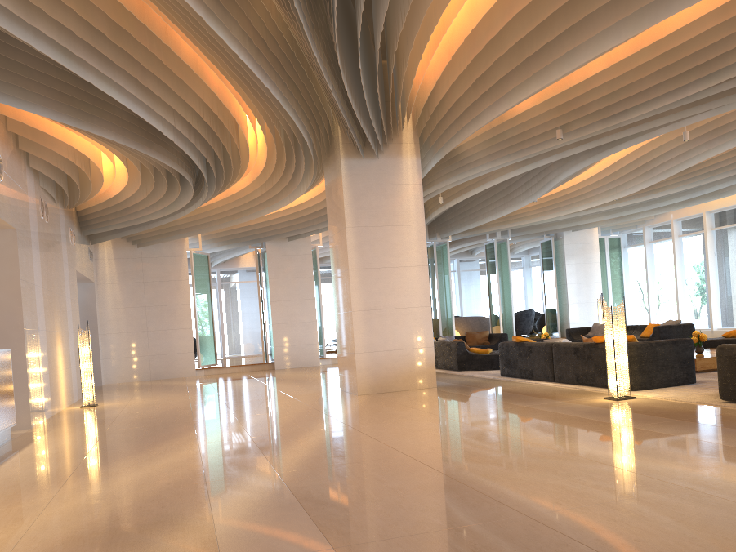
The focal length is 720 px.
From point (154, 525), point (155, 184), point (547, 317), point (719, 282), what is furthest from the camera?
point (547, 317)

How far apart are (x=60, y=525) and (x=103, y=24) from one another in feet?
14.6

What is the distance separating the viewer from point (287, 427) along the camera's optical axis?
303 inches

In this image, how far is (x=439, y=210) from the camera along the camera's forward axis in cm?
1685

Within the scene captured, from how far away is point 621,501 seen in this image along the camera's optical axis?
366 cm

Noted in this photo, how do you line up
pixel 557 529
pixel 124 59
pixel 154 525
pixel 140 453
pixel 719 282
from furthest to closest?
pixel 719 282, pixel 124 59, pixel 140 453, pixel 154 525, pixel 557 529

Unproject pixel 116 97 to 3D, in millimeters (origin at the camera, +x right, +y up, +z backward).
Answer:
(-2552, 1805, -7702)

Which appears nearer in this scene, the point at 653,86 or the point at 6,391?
the point at 6,391

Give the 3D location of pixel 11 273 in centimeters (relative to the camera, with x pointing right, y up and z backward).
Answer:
(-461, 2, -970)

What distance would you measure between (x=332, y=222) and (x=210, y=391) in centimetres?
438

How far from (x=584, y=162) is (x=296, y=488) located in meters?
9.56

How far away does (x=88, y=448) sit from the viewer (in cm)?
729

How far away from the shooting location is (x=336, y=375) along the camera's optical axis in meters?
15.7

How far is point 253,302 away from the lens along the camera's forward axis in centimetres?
2757

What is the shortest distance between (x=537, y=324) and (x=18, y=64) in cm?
2186

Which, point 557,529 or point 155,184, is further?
point 155,184

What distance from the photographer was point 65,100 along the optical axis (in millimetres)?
8252

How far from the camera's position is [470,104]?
912cm

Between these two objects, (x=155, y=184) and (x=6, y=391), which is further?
(x=155, y=184)

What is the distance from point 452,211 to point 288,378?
22.3 ft

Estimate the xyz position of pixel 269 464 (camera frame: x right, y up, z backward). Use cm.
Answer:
(-76, -147, -561)

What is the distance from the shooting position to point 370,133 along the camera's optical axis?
399 inches

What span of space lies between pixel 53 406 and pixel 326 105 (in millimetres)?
6196
